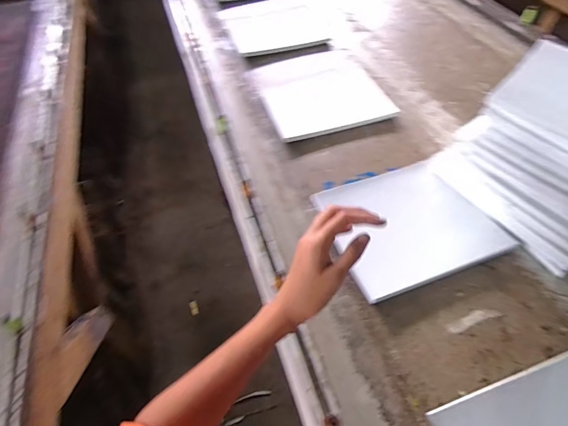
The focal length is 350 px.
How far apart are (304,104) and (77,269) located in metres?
0.643

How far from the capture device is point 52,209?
0.739 metres

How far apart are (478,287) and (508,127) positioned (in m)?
0.248

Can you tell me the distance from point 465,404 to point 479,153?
36.4 centimetres

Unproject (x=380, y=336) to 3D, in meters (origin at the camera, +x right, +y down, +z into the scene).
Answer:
(0.142, 0.181, 0.517)

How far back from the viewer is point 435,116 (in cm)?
79.9

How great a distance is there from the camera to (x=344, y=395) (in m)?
0.469

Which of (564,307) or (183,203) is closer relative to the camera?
(564,307)

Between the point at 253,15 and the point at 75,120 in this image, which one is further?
the point at 253,15

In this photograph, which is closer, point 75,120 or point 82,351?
point 82,351

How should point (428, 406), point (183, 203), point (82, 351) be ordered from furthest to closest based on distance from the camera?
1. point (183, 203)
2. point (82, 351)
3. point (428, 406)

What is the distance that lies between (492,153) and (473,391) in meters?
0.343

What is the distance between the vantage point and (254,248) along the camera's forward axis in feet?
1.967

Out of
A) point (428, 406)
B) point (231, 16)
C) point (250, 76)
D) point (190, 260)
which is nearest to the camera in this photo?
point (428, 406)

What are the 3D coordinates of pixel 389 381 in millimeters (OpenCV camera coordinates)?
(144, 230, 479)

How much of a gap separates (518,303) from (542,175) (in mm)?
196

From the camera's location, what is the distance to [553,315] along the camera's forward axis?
20.54 inches

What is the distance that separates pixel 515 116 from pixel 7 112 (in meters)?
1.259

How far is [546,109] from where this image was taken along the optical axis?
0.491m

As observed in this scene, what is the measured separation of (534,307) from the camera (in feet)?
1.741

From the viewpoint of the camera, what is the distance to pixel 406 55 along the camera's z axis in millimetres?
936

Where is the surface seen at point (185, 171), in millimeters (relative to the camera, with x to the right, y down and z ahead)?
(-494, -206, 1764)

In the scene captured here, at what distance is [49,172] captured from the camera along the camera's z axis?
0.780m
